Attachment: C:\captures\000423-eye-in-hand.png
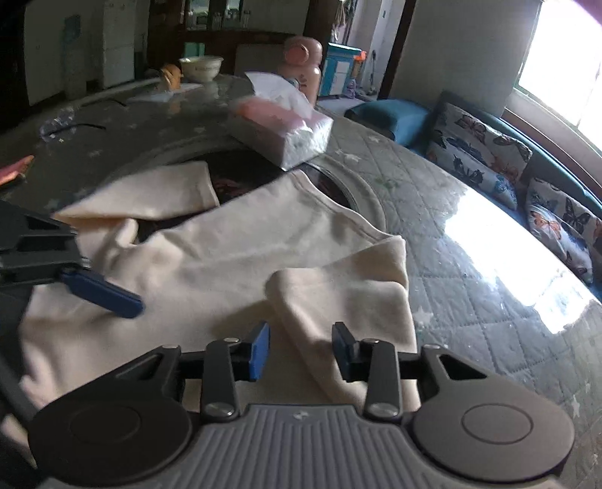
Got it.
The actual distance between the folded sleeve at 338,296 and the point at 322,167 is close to 8.9in.
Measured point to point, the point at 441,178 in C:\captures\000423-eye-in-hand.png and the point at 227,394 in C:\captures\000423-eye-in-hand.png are 17.7in apart.
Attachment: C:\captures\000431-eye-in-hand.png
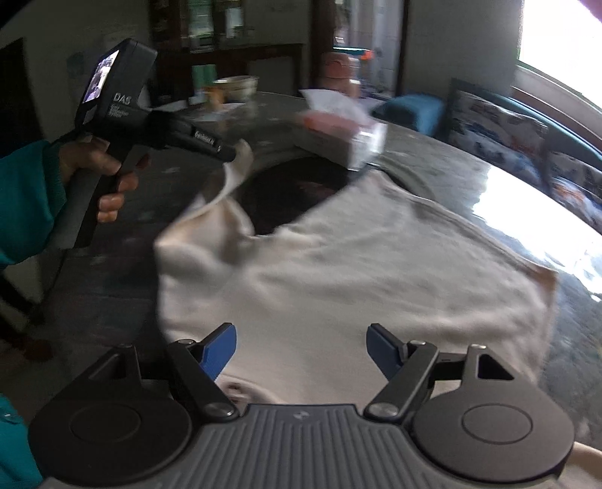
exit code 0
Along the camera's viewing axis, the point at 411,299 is 8.6in out.
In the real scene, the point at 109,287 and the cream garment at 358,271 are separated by 9.4in, point to point.
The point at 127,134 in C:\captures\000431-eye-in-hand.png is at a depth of 7.1in.
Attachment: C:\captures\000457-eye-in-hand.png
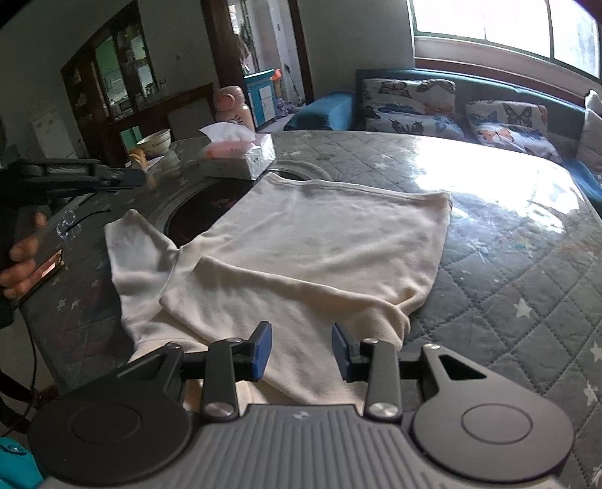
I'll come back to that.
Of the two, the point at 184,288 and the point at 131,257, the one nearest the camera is the point at 184,288.
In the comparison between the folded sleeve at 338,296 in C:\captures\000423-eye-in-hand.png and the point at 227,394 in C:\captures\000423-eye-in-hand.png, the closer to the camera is the point at 227,394 in C:\captures\000423-eye-in-hand.png.
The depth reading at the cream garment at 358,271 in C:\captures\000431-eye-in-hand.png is 9.6in.
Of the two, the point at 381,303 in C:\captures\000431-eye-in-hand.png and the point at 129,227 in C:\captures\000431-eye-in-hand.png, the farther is the point at 129,227 in C:\captures\000431-eye-in-hand.png.
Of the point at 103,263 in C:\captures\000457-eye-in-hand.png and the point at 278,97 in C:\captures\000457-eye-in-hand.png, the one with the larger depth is the point at 278,97 in C:\captures\000457-eye-in-hand.png.
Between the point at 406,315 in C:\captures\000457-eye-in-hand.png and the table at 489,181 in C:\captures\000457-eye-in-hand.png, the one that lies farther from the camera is the table at 489,181 in C:\captures\000457-eye-in-hand.png.
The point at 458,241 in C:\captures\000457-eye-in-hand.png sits 10.6in from the camera.
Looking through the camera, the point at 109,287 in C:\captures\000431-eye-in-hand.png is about 8.9in away.
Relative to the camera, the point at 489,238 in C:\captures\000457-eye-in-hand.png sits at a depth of 10.4in.
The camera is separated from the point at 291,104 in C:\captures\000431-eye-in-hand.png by 24.6in.
